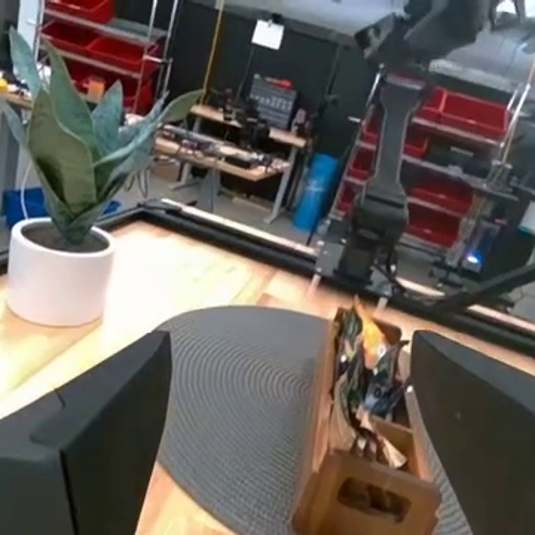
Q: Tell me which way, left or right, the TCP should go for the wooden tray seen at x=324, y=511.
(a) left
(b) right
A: (b) right
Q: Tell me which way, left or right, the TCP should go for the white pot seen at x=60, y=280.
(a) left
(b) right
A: (a) left
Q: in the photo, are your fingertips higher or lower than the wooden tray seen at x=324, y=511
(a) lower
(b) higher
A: (b) higher
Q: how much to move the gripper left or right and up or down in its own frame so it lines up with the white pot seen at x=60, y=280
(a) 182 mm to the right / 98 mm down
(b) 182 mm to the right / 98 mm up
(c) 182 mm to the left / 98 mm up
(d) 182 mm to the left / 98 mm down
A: (d) 182 mm to the left / 98 mm down
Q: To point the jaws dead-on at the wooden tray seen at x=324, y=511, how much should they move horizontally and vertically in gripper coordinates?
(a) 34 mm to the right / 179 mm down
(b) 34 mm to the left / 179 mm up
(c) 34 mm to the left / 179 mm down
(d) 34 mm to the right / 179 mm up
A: (a) 34 mm to the right / 179 mm down
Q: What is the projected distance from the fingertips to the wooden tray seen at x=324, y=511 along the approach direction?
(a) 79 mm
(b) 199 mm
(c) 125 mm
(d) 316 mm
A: (c) 125 mm
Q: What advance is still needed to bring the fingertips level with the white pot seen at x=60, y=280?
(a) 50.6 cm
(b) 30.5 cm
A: (b) 30.5 cm
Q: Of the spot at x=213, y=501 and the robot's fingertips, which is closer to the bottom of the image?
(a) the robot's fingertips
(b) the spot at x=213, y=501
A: (b) the spot at x=213, y=501
